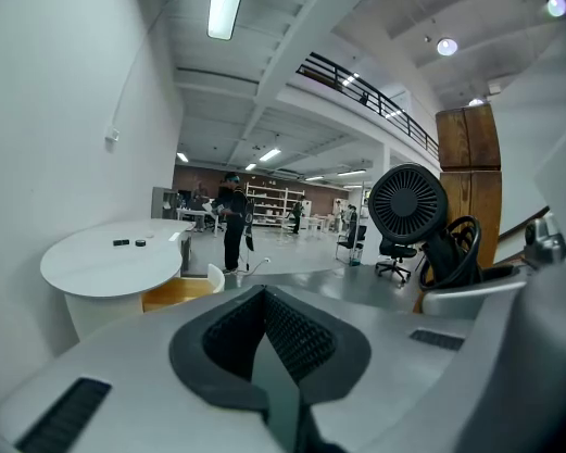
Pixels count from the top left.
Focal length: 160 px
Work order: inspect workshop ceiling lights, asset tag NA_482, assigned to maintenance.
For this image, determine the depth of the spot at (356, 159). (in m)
In this image, the depth of the spot at (356, 159) is roughly 4.33 metres.
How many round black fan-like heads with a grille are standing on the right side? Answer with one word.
One
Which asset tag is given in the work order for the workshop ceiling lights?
The asset tag given is NA_482.
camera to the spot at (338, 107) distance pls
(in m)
The spot at (338, 107) is at a depth of 2.10 metres.
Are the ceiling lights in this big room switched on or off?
The ceiling lights are switched on.
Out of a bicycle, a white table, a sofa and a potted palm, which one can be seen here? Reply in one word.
Table
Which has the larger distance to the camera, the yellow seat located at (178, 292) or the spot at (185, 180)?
Between the yellow seat located at (178, 292) and the spot at (185, 180), the object deeper in the scene is the spot at (185, 180).
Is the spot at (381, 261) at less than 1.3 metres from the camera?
Nope.
